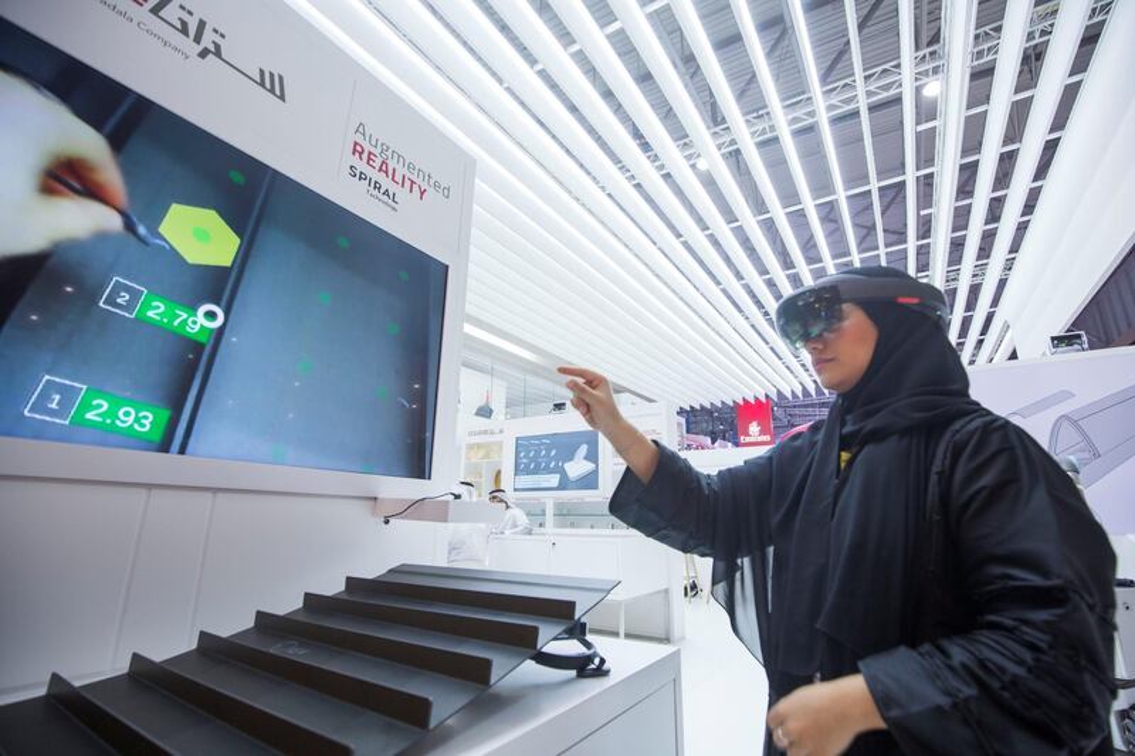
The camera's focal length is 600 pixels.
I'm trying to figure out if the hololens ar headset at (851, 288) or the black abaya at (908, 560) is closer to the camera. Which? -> The black abaya, I think.
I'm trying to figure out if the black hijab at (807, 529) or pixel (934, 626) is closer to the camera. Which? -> Pixel (934, 626), I think.
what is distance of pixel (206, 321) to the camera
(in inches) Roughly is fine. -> Close to 38 in.
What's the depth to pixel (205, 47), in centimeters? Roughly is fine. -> 104 cm.
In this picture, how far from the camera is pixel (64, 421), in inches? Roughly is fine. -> Estimated at 32 in.
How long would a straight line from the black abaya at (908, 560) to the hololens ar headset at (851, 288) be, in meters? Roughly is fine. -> I get 0.46 m.
